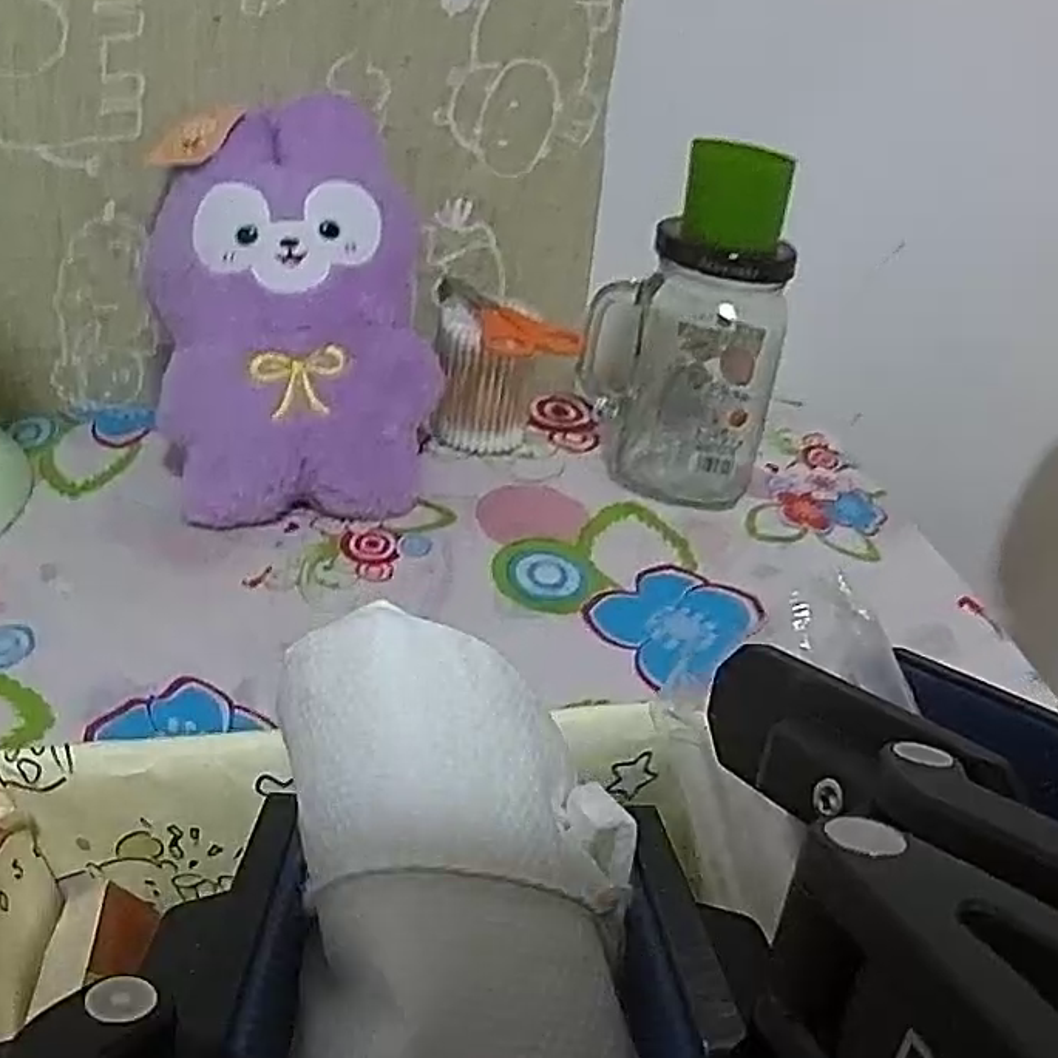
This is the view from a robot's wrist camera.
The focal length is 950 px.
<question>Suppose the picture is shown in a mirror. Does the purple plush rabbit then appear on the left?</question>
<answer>no</answer>
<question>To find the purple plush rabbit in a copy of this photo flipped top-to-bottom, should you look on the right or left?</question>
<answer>left</answer>
